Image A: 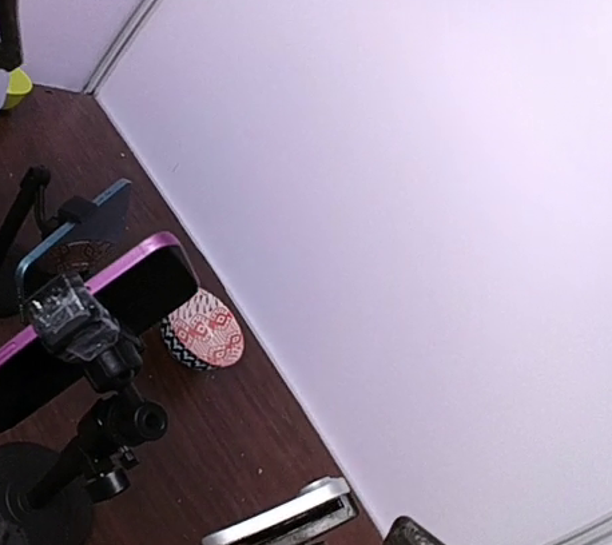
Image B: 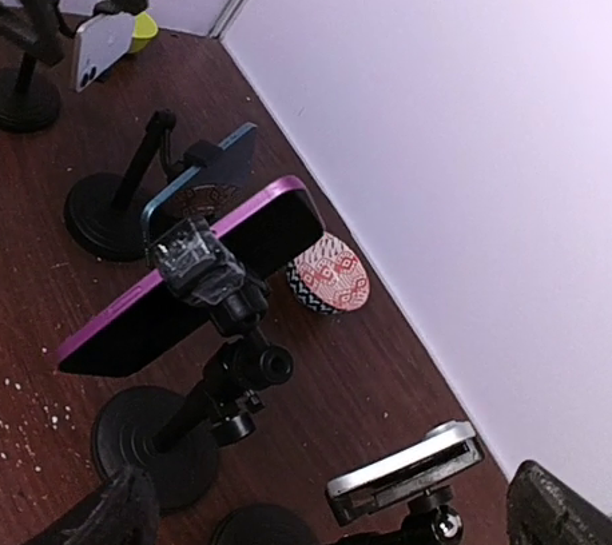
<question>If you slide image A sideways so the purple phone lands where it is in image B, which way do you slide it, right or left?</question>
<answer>right</answer>
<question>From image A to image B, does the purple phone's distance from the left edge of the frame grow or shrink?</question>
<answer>grow</answer>
